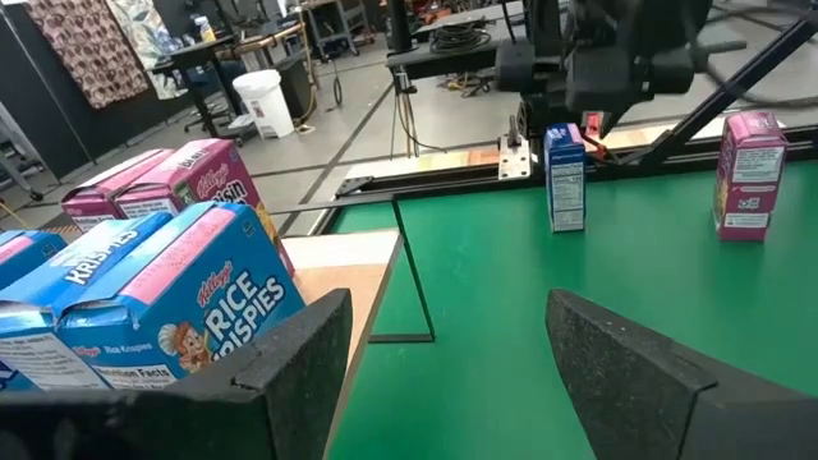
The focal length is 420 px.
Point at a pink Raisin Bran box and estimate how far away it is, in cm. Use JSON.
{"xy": [754, 141], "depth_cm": 40.3}
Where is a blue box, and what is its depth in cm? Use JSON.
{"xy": [55, 285], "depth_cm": 15.2}
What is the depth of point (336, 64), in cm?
556.7
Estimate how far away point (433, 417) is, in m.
0.374
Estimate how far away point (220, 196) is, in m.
0.271
